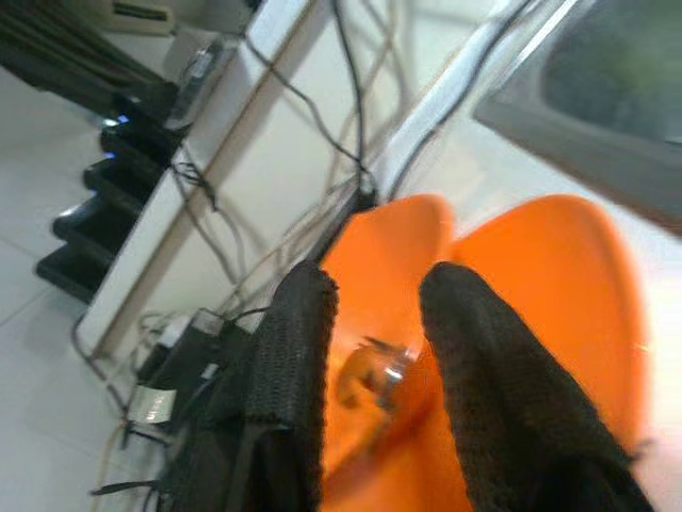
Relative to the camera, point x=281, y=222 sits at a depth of 60.0 centimeters.
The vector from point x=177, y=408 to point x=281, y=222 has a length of 28.2 centimeters.
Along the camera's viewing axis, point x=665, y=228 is 17.3 centimeters out.
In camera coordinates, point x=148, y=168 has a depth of 60.6 centimeters.
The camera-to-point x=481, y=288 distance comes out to 8.6 centimeters.
